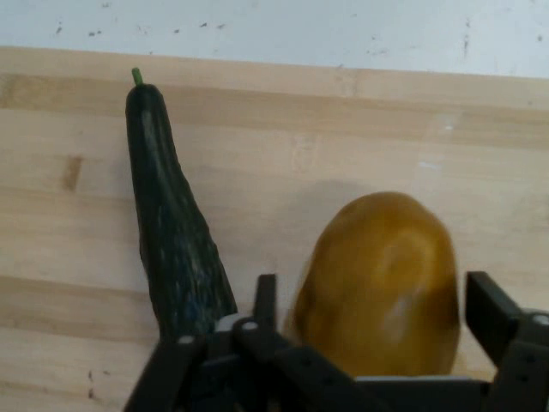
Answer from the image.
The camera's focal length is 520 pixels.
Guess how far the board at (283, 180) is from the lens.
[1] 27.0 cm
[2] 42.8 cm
1
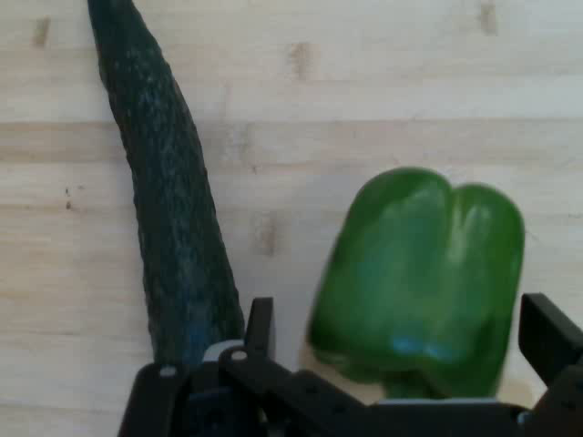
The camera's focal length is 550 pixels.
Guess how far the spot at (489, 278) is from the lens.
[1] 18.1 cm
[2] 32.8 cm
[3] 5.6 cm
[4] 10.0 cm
1
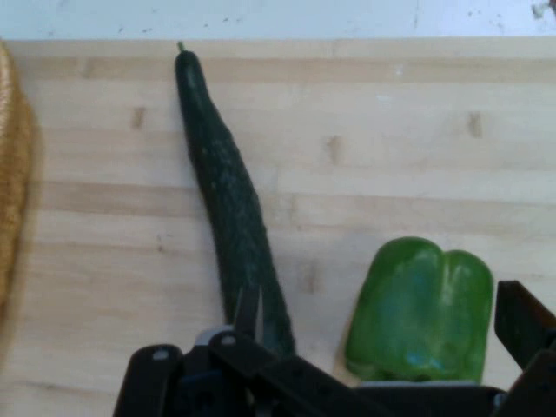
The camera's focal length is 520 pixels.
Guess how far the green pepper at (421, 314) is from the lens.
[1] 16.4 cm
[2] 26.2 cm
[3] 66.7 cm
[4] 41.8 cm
2
